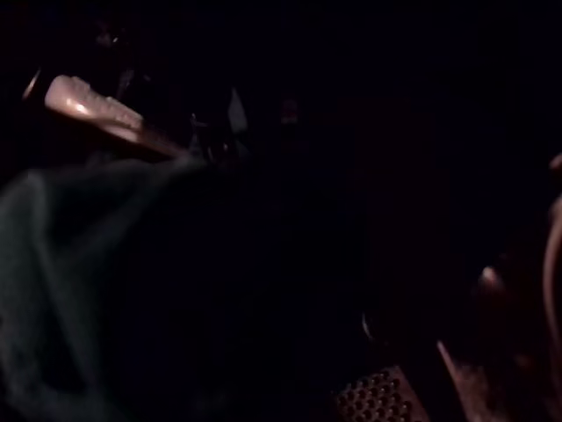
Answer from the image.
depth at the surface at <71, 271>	6.5 cm
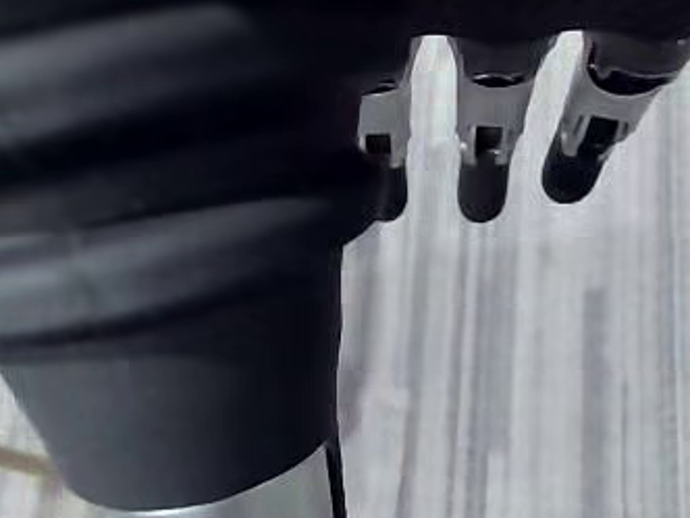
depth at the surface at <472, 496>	63.5 cm
